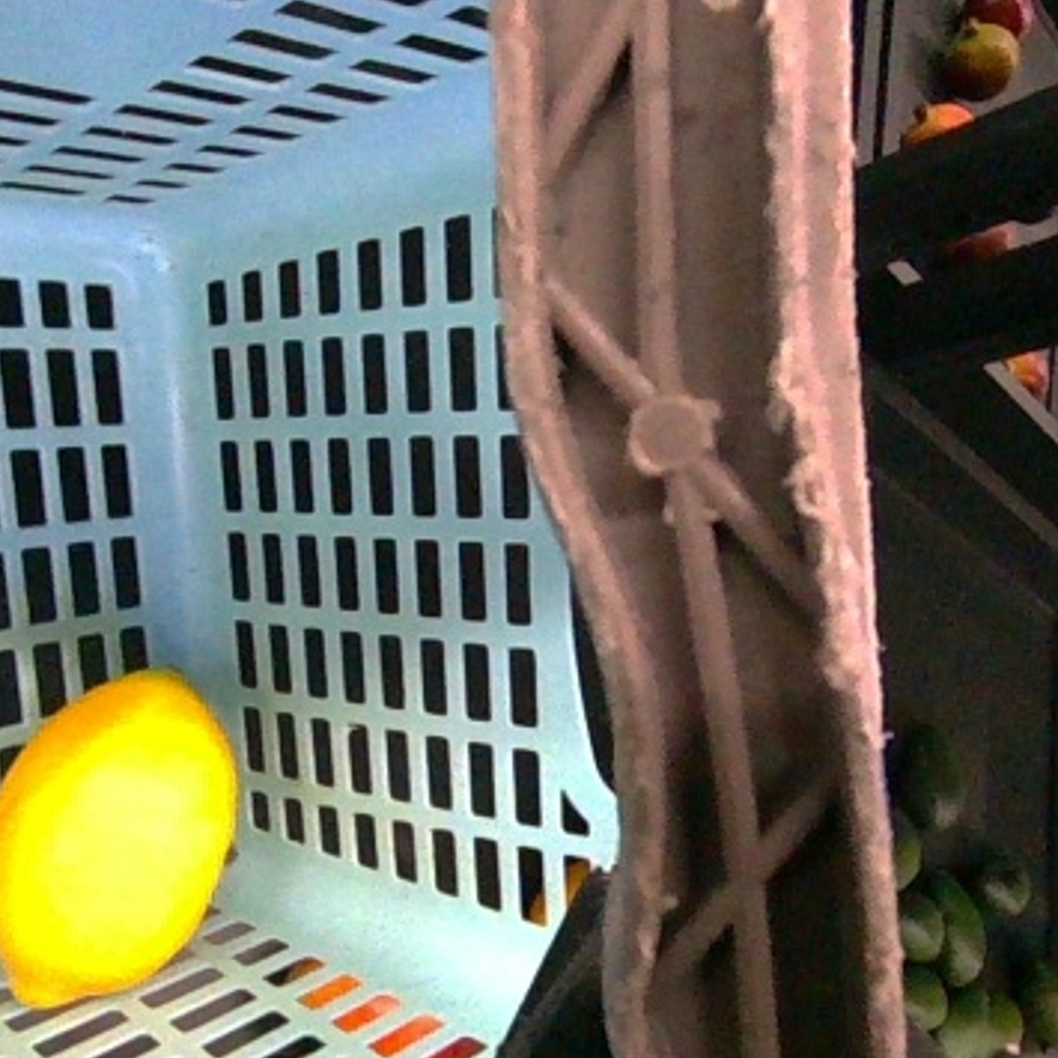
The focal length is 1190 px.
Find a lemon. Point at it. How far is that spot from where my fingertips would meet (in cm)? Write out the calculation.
Where the fingertips would meet: at (685, 868), depth ≈ 10.2 cm
Lemon: at (105, 838), depth ≈ 28.8 cm
Ahead = object depth − fingertip depth = 28.8 − 10.2 = 18.6 cm
Right of the fingertips ≈ -12.2 cm
Down from the fingertips ≈ 2.7 cm
Total distance = √(ahead² + right² + down²) = √(18.6² + (-12.2)² + 2.7²) = 22.4 cm
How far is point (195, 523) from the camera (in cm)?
35.5
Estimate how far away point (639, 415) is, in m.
0.068
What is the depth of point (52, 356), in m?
0.327
